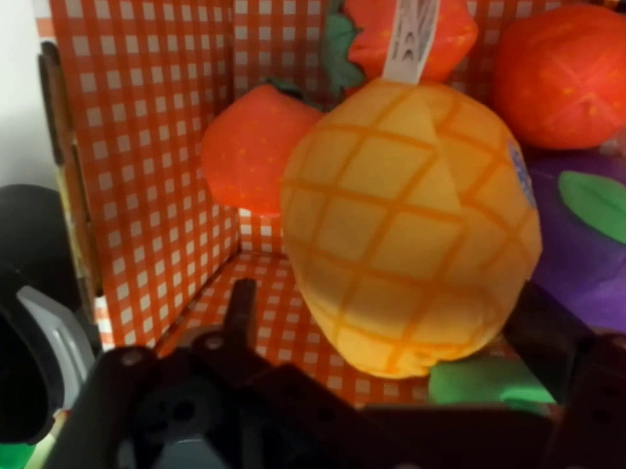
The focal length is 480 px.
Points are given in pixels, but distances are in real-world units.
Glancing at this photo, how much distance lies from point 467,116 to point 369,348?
73 mm

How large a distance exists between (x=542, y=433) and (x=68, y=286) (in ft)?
0.64

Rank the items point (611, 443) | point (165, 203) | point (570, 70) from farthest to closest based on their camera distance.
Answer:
1. point (165, 203)
2. point (570, 70)
3. point (611, 443)

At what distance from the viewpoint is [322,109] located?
0.21 meters

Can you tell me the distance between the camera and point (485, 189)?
13.3 cm

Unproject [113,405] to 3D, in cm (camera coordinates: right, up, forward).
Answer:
(-3.9, -3.4, 9.2)

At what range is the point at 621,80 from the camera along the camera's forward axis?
6.22 inches

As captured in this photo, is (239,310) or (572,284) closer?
(239,310)

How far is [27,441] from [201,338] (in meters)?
0.17

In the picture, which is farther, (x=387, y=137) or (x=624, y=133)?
(x=624, y=133)

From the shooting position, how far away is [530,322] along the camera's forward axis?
149 millimetres

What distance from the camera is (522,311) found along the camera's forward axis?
15.3 cm

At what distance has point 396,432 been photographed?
89 mm

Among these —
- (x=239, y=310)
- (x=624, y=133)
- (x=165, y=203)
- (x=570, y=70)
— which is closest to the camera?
(x=239, y=310)

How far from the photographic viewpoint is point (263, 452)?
99 mm

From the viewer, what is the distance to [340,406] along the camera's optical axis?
88 millimetres

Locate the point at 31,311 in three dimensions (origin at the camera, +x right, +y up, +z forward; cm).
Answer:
(-11.5, -3.1, 18.9)

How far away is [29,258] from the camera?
202 millimetres

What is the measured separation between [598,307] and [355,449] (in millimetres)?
138

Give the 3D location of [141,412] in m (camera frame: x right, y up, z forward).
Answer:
(-0.036, -0.037, 0.098)

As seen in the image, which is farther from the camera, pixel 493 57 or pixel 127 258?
pixel 493 57

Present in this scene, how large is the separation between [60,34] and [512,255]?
0.14 meters

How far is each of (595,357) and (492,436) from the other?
1.57 inches
